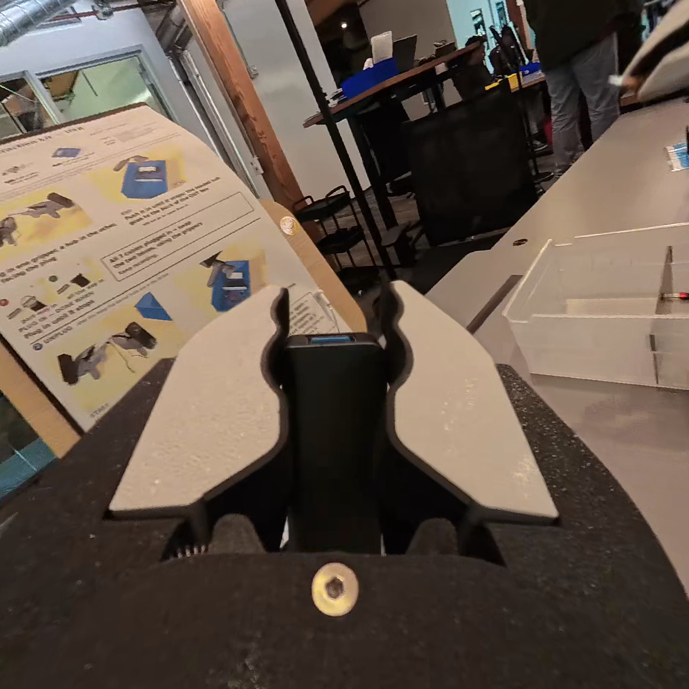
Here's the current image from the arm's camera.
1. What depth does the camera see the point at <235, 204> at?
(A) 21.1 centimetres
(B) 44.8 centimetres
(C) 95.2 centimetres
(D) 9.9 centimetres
(B) 44.8 centimetres
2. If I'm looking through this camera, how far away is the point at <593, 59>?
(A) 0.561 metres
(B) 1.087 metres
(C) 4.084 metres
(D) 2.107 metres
(D) 2.107 metres
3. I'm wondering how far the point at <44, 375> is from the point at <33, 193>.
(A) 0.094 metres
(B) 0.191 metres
(B) 0.191 metres
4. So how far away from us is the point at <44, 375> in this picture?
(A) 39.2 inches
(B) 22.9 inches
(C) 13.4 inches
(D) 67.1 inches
(C) 13.4 inches
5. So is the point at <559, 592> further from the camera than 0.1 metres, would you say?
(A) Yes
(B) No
(B) No
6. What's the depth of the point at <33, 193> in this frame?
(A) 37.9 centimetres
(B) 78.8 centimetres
(A) 37.9 centimetres
